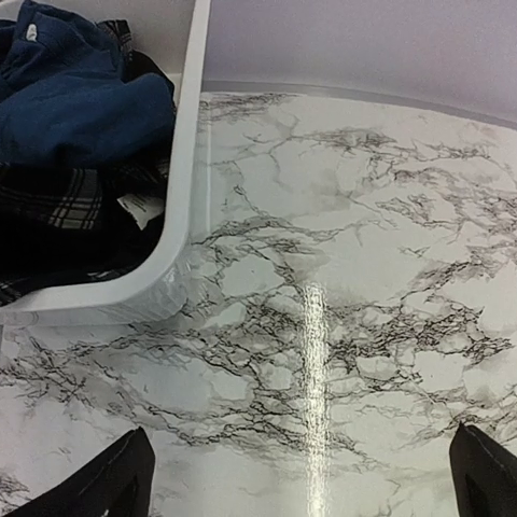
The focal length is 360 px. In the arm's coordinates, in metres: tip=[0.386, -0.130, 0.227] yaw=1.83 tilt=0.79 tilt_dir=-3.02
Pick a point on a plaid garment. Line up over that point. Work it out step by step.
Plaid garment: pixel (43, 209)
Spot straight below the gripper: (269, 412)
Gap right in the picture ≈ -0.141 m
Gap up in the picture ≈ 0.111 m
Picture right, in the arm's axes = (cos(yaw), sin(yaw)) = (cos(1.83), sin(1.83)) = (-0.256, 0.967)
Picture up, in the arm's axes = (-sin(yaw), cos(yaw)) = (-0.967, -0.256)
Move = gap right × picture right + gap up × picture up = -0.141 × (-0.256, 0.967) + 0.111 × (-0.967, -0.256) = (-0.071, -0.165) m
Target = tip + move = (0.386, -0.130) + (-0.071, -0.165) = (0.315, -0.295) m
Length of the move = √((-0.071)² + (-0.165)²) = 0.180 m
Lined up before the move (within 0.02 m)? 0.180 ≥ 0.02, so no
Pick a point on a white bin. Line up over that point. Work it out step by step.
White bin: pixel (189, 163)
Spot straight below the gripper: (269, 412)
Gap right in the picture ≈ -0.052 m
Gap up in the picture ≈ 0.133 m
Picture right, in the arm's axes = (cos(yaw), sin(yaw)) = (cos(1.83), sin(1.83)) = (-0.256, 0.967)
Picture up, in the arm's axes = (-sin(yaw), cos(yaw)) = (-0.967, -0.256)
Move = gap right × picture right + gap up × picture up = -0.052 × (-0.256, 0.967) + 0.133 × (-0.967, -0.256) = (-0.115, -0.084) m
Target = tip + move = (0.386, -0.130) + (-0.115, -0.084) = (0.271, -0.214) m
Length of the move = √((-0.115)² + (-0.084)²) = 0.142 m
Lined up before the move (within 0.02 m)? 0.142 ≥ 0.02, so no
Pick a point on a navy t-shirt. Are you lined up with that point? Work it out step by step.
Navy t-shirt: pixel (77, 107)
Spot straight below the gripper: (269, 412)
Gap right in the picture ≈ -0.131 m
Gap up in the picture ≈ 0.174 m
Picture right, in the arm's axes = (cos(yaw), sin(yaw)) = (cos(1.83), sin(1.83)) = (-0.256, 0.967)
Picture up, in the arm's axes = (-sin(yaw), cos(yaw)) = (-0.967, -0.256)
Move = gap right × picture right + gap up × picture up = -0.131 × (-0.256, 0.967) + 0.174 × (-0.967, -0.256) = (-0.135, -0.171) m
Target = tip + move = (0.386, -0.130) + (-0.135, -0.171) = (0.251, -0.301) m
Length of the move = √((-0.135)² + (-0.171)²) = 0.218 m
Lined up (within 0.02 m)? 0.218 ≥ 0.02, so no
